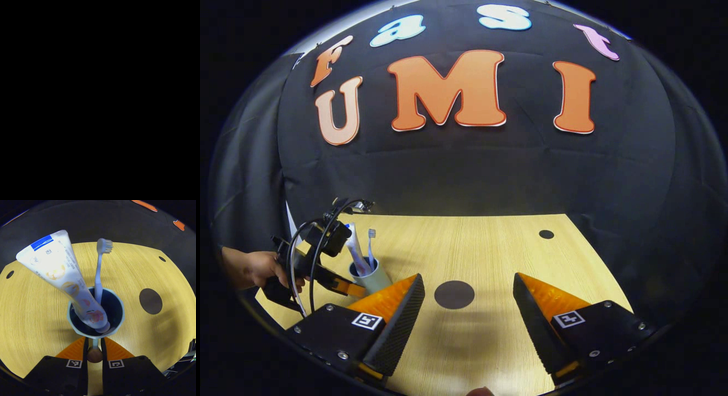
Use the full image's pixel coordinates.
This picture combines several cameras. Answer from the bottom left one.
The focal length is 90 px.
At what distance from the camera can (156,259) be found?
33.2cm

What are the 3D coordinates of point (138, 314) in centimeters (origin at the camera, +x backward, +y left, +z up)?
(-20.2, -10.4, -4.7)

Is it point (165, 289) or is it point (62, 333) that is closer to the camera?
point (62, 333)

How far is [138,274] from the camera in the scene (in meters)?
0.261

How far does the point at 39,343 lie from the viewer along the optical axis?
144 mm

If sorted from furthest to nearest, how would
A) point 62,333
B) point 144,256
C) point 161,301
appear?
point 144,256 > point 161,301 > point 62,333

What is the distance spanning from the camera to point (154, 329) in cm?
18.8

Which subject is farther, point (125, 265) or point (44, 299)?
point (125, 265)

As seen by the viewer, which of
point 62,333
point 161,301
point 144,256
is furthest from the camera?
point 144,256

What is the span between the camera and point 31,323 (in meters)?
0.163

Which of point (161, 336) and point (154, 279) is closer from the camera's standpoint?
point (161, 336)

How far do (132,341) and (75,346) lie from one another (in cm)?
14.3

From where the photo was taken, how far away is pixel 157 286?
249 mm

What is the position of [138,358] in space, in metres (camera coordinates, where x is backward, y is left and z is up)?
(-0.061, -0.043, -0.070)

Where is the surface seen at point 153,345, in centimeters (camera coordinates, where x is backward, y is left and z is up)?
(-16.8, -15.2, -14.3)

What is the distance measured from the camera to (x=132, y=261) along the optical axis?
11.39 inches

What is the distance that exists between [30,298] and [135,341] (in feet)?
1.007

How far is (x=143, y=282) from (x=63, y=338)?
0.285 metres

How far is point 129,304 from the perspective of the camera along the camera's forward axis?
21.3 centimetres

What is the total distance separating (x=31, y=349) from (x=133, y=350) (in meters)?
0.256

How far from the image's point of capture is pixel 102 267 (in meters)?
0.260

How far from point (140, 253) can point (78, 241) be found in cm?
29.7

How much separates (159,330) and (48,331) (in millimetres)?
294
